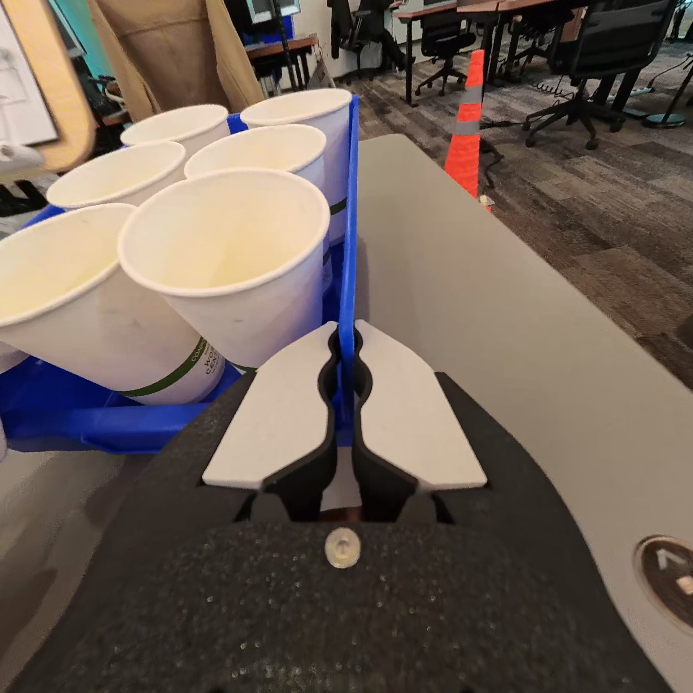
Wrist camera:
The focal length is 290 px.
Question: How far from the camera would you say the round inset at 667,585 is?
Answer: about 123 millimetres

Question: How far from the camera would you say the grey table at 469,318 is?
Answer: about 236 millimetres

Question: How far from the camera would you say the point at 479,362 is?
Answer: about 208 millimetres

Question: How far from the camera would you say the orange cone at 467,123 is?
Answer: about 1358 millimetres

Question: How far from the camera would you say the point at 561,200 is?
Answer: about 1663 millimetres

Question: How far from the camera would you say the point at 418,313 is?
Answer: about 248 millimetres

